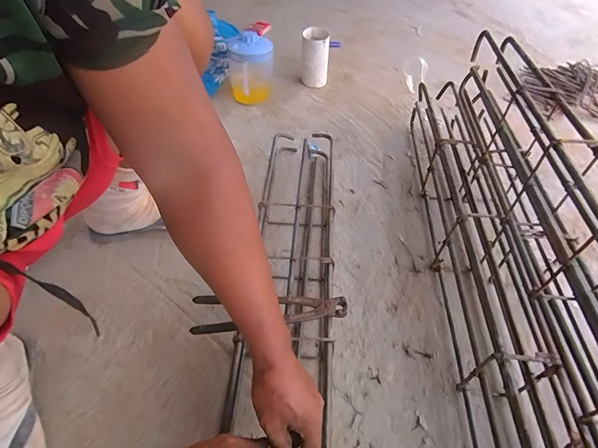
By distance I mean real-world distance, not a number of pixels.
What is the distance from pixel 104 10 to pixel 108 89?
51mm

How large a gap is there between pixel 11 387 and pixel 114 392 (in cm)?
11.9

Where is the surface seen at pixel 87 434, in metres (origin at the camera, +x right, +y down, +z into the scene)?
(-0.281, 0.281, 0.473)

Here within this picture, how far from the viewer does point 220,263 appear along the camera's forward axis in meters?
0.330

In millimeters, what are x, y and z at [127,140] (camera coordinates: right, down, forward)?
(-134, -65, 277)

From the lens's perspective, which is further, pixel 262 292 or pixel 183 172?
pixel 262 292

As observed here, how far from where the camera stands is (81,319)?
57.0 centimetres

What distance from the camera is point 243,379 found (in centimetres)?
52.4

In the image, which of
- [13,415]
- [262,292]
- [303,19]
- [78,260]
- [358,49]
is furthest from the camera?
[303,19]

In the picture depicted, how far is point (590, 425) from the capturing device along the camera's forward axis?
1.137 feet

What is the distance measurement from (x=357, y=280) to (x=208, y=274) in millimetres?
364

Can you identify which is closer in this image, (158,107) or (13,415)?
(158,107)

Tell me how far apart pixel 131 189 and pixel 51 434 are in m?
0.360

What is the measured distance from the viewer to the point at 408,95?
1.135 metres

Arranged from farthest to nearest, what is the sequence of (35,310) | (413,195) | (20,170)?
(413,195), (35,310), (20,170)

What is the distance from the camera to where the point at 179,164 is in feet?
0.972

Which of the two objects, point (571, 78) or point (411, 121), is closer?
point (411, 121)

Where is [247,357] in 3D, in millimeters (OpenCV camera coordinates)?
(-79, 206, 545)

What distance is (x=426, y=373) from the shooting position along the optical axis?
0.536 metres

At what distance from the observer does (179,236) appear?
34.5 cm

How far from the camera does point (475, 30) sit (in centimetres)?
145.5

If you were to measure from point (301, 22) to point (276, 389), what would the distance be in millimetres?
1794

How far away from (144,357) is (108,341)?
0.224 feet
